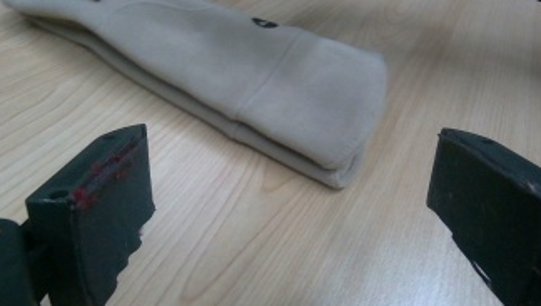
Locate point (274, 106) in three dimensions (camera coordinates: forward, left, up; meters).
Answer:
(0.177, -0.002, 0.023)

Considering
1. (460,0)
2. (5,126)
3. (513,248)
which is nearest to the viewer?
(513,248)

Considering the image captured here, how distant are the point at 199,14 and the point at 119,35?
46 mm

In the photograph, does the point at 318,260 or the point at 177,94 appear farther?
the point at 177,94

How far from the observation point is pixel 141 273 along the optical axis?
5.34 inches

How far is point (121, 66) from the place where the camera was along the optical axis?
207mm

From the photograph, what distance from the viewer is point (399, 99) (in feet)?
0.75

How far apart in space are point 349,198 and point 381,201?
0.01m

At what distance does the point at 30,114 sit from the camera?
0.588ft

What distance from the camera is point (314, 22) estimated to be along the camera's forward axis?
281 mm

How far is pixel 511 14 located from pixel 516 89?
0.13 metres

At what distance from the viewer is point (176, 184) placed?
0.16m

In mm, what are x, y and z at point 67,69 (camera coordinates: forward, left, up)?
(206, 120, 49)

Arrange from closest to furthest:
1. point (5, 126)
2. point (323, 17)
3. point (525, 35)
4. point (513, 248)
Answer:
point (513, 248)
point (5, 126)
point (323, 17)
point (525, 35)

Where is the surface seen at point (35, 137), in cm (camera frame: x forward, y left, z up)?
(17.0, 11.4, 0.7)

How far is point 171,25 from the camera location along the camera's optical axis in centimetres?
19.5

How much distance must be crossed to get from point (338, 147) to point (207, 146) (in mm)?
64

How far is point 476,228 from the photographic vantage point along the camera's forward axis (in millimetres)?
84

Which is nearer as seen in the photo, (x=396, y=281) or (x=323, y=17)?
(x=396, y=281)

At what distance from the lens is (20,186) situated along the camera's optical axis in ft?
0.50

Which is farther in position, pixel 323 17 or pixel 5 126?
pixel 323 17

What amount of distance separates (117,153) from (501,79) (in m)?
0.27

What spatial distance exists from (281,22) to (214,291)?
0.21 metres
